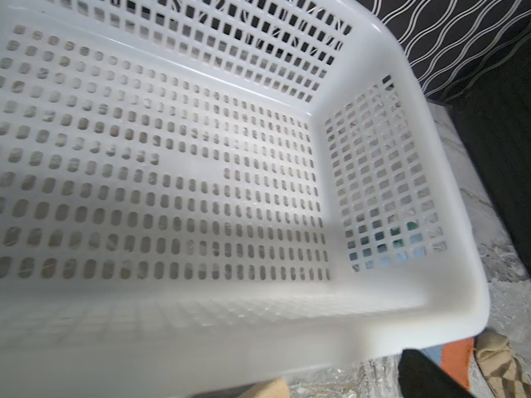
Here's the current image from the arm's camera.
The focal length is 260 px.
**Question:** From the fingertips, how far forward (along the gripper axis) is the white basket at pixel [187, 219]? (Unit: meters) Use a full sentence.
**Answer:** The approach depth from the fingertips to the white basket at pixel [187, 219] is about 0.110 m.

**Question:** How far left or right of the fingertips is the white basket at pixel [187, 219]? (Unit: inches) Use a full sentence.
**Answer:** The off-center distance of the white basket at pixel [187, 219] from the gripper centerline is 2.6 in to the left.

